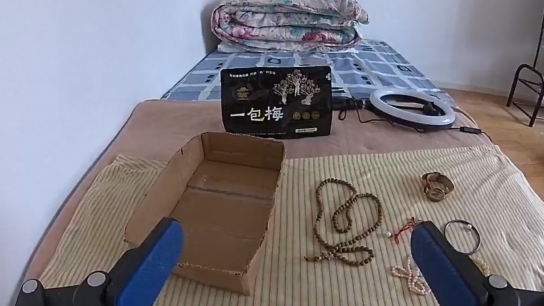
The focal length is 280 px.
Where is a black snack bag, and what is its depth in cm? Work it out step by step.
Pixel: (267, 102)
Edge pixels: (221, 103), (331, 101)
Span in pixels = √((331 - 221)² + (103 - 101)²) = 110 px
Physical span ≈ 23.3 cm
Distance from the camera = focal length × physical span / span in pixels = 280 × 23.3 / 110 = 59.3 cm
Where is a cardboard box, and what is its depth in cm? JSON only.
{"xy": [218, 185], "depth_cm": 45.2}
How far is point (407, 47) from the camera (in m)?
1.725
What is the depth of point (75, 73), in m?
0.421
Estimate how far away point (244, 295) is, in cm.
29.5
